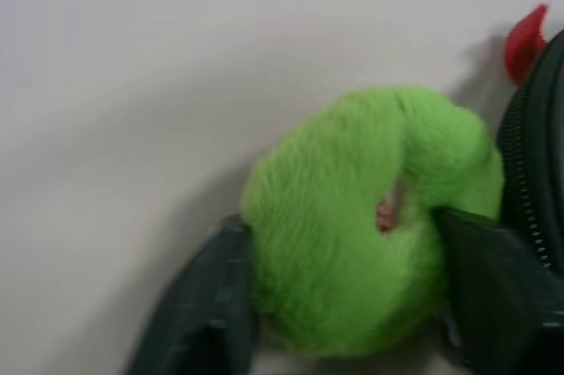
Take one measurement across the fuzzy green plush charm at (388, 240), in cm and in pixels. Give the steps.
True size: about 5.5 cm
Edge pixels: (300, 126), (440, 306)
Size in pixels = sqrt((440 - 300)^2 + (306 - 126)^2) = 228 px
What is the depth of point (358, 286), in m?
0.09
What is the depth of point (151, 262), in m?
0.10
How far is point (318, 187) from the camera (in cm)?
8.5
